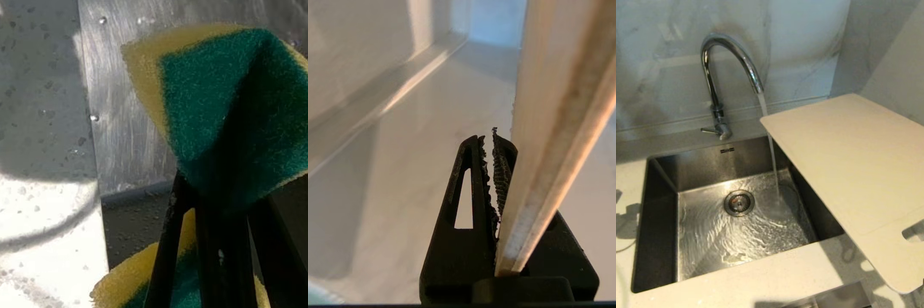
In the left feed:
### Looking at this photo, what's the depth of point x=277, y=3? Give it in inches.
20.3

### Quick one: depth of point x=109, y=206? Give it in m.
0.472

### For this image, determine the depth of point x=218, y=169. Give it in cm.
10.3

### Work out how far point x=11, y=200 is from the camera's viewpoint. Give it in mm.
215

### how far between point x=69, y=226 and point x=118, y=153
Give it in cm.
24.3

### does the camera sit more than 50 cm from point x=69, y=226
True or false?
False.

